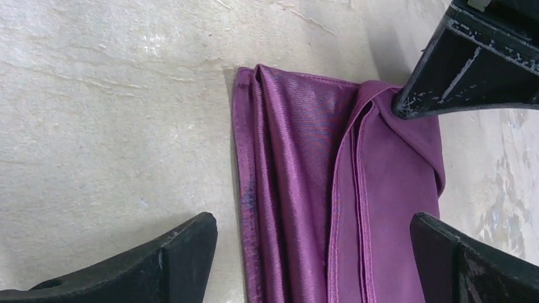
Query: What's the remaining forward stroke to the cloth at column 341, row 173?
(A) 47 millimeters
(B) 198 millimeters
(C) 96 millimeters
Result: A
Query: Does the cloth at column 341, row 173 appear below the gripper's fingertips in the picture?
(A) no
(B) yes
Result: A
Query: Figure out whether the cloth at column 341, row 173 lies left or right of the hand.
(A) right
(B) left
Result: A
